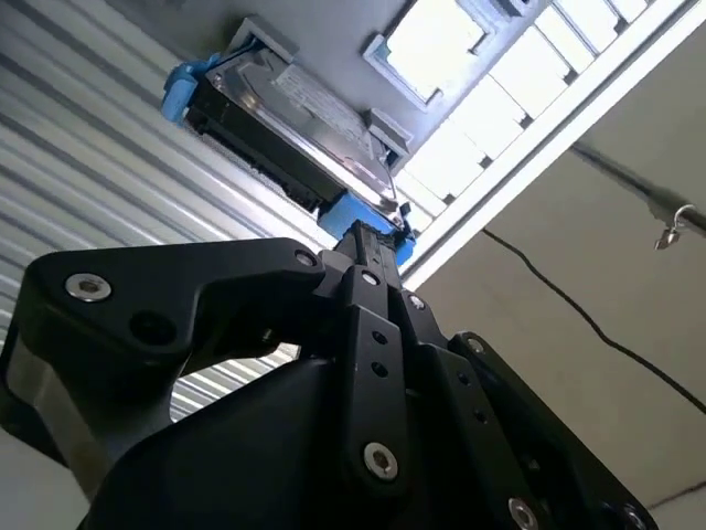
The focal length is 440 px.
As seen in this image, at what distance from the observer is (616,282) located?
1.270 m

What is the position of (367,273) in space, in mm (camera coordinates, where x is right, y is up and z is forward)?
(4, -1, 119)

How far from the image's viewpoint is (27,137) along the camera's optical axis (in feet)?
1.034

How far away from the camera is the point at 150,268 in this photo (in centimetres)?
7.9

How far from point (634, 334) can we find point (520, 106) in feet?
4.474

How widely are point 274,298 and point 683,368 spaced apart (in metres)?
1.770

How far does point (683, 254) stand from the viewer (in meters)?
1.218

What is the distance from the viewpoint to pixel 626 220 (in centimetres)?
115.8

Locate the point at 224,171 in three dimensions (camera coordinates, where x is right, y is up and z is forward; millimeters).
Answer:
(-99, 75, 333)

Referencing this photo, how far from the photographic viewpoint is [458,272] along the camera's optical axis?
132.0cm

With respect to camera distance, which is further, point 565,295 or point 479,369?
point 565,295

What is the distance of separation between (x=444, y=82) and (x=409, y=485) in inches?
11.15

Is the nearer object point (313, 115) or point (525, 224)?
point (313, 115)

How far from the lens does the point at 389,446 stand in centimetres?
6.5

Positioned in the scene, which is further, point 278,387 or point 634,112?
point 634,112

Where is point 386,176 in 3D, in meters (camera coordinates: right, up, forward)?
(0.016, 0.046, 0.217)

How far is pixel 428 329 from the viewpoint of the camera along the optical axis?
0.365ft

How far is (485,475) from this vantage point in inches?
2.65

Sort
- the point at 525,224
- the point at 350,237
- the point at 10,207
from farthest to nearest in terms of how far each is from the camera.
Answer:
the point at 525,224 → the point at 10,207 → the point at 350,237

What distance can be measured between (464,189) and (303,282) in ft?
0.896

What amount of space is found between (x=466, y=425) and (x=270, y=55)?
0.232m

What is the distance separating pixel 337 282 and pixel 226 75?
10.5cm

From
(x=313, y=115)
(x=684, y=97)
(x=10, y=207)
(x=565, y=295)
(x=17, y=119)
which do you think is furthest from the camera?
(x=565, y=295)
